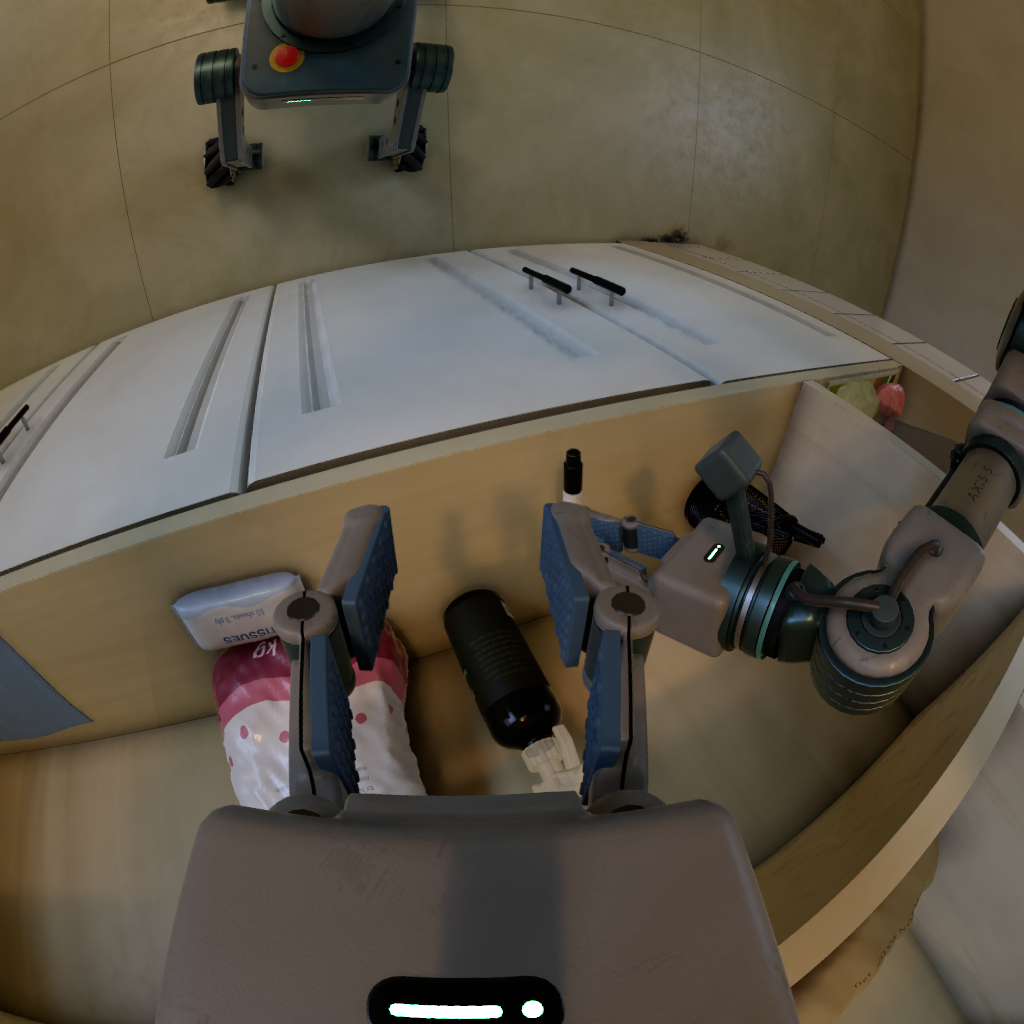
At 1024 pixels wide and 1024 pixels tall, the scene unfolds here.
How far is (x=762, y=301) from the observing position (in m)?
0.73

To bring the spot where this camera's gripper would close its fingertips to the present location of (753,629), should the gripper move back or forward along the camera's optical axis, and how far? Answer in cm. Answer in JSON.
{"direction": "forward", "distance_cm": 9.9}

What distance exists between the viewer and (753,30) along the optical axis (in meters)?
0.78

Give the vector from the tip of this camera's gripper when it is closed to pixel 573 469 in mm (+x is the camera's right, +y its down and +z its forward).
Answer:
(54, -43, 186)

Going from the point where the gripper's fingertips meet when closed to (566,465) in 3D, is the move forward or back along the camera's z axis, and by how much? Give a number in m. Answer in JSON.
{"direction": "forward", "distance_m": 0.188}

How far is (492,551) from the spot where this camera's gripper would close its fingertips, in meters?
0.29

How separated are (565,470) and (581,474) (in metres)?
0.01

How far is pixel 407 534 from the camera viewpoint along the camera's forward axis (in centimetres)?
37.4

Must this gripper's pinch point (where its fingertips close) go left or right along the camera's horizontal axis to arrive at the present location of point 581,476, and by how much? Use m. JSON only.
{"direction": "right", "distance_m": 0.061}

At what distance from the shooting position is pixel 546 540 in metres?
0.14

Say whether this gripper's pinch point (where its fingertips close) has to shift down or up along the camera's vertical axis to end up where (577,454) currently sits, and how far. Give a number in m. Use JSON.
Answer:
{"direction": "up", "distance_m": 0.053}

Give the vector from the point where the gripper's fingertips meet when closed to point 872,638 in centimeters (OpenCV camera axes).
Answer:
(18.8, 4.7, 4.7)

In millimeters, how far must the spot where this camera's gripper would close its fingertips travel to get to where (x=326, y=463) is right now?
244

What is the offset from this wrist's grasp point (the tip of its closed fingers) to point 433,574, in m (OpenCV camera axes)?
(-0.056, 0.040, 0.279)

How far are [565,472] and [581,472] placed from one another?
11 mm

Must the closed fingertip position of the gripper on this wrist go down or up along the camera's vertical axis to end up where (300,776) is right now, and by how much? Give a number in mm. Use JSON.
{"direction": "down", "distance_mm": 32}

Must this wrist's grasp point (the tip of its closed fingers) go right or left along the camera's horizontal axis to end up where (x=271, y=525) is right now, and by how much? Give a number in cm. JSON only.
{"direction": "left", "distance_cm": 16.1}

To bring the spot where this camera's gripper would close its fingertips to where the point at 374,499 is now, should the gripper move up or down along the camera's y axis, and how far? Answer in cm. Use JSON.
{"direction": "up", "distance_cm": 2.4}

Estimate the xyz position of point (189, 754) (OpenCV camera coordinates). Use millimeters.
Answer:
(-335, 252, 374)

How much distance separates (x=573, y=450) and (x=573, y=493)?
0.03 meters
